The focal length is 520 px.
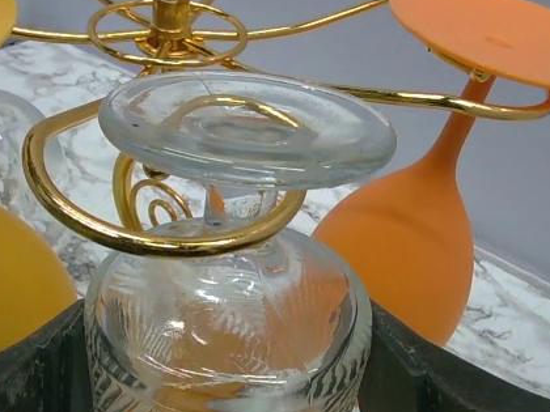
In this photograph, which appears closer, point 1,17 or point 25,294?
point 1,17

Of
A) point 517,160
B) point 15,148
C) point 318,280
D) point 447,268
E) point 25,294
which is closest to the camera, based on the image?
point 318,280

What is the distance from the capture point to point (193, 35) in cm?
19.2

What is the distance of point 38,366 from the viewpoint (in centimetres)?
9.0

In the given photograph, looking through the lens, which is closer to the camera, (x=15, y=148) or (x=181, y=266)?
(x=181, y=266)

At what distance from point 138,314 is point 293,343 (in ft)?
0.107

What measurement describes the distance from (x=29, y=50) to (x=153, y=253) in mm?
854

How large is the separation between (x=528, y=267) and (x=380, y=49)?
0.979 ft

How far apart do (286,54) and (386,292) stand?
48.7 centimetres

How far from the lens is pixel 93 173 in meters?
0.612

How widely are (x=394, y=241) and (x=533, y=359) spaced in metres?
0.384

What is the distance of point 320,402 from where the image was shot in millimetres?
102

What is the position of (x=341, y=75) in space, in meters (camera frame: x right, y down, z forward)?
(0.077, -0.152, 0.617)

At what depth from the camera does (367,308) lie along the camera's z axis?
118 mm

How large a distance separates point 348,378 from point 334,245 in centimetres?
11.5

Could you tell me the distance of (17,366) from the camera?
0.291 feet

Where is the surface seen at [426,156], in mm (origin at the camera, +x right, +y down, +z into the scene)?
(59, -19, 206)

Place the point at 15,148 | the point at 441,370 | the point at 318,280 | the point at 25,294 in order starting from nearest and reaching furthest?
the point at 441,370 < the point at 318,280 < the point at 25,294 < the point at 15,148

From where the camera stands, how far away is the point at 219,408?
3.67 inches

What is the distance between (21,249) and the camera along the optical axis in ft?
0.556

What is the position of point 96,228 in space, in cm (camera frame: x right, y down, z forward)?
(-3.0, 0.4, 8.5)

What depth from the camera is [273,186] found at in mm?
93

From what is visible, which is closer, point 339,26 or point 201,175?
point 201,175
